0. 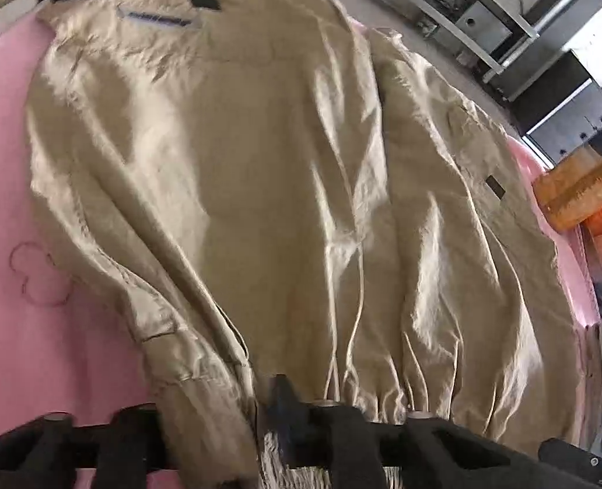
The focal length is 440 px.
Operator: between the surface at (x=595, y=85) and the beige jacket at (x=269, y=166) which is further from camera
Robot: the surface at (x=595, y=85)
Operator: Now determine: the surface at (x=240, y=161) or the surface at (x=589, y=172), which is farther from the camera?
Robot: the surface at (x=589, y=172)
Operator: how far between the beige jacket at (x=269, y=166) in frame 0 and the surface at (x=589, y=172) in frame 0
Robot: approximately 46.8 centimetres
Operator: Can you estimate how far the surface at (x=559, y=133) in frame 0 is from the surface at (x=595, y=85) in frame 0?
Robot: approximately 36.6 centimetres
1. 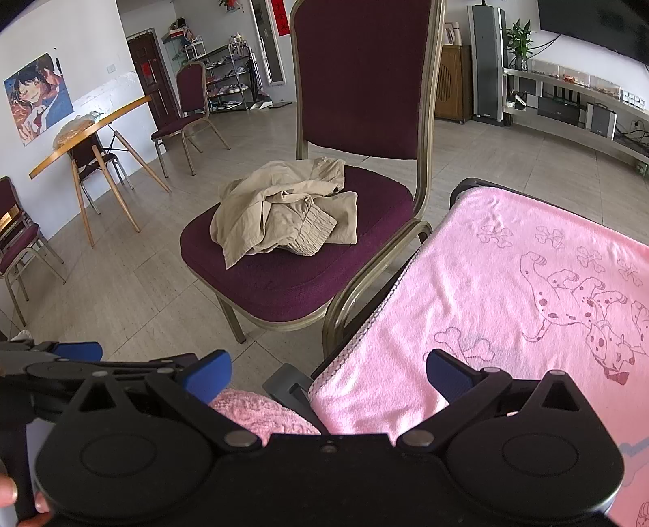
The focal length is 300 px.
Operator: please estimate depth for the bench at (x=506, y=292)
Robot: approximately 41.7 centimetres
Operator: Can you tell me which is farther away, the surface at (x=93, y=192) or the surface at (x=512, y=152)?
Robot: the surface at (x=93, y=192)
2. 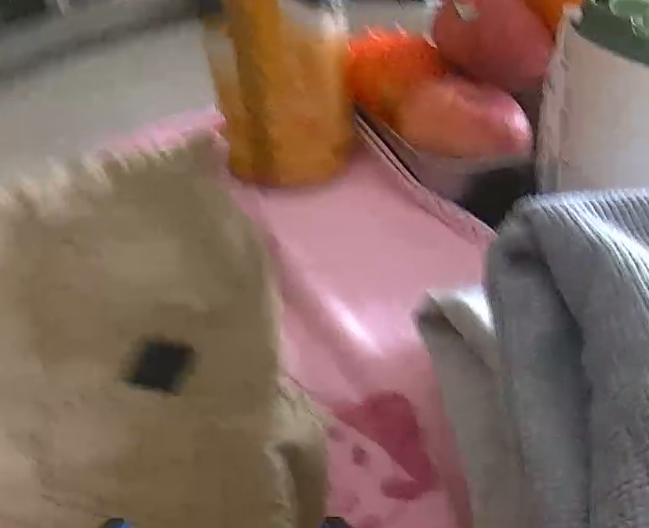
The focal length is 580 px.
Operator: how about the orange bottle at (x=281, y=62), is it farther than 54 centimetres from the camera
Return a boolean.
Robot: false
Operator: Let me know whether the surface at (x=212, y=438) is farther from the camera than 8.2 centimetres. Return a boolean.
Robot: true
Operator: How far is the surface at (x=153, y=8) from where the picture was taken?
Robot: approximately 199.5 centimetres
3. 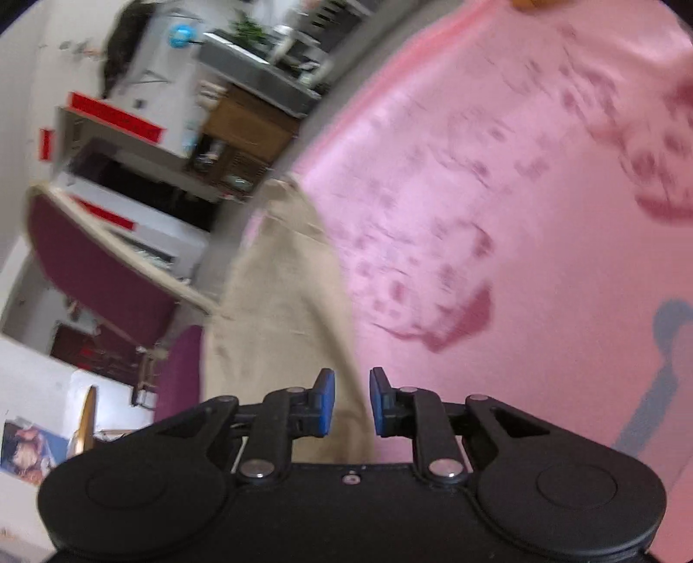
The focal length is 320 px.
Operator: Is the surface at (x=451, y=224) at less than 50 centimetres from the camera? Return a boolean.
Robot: true
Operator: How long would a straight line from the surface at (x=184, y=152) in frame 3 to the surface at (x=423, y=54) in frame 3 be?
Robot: approximately 271.5 centimetres
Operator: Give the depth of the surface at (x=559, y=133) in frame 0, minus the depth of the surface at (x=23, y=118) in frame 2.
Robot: 53.5 centimetres
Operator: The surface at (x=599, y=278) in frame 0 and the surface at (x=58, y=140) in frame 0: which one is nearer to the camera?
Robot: the surface at (x=58, y=140) in frame 0
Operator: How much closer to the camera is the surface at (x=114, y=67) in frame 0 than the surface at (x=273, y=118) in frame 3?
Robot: 168.3 centimetres
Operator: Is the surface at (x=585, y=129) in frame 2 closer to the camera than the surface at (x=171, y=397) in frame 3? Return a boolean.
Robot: true
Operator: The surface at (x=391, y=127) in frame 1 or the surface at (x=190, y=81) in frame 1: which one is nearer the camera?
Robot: the surface at (x=391, y=127) in frame 1
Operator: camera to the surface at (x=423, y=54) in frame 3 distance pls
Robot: approximately 28.7 centimetres
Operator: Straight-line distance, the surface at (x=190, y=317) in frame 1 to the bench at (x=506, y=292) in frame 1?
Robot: approximately 112.1 centimetres
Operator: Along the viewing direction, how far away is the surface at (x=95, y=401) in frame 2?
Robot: approximately 22.8 centimetres
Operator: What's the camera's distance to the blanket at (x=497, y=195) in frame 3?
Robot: approximately 18.2 centimetres
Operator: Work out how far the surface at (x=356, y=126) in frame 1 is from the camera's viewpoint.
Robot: approximately 60.4 centimetres
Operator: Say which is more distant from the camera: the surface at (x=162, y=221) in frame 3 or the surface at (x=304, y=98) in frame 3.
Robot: the surface at (x=162, y=221) in frame 3
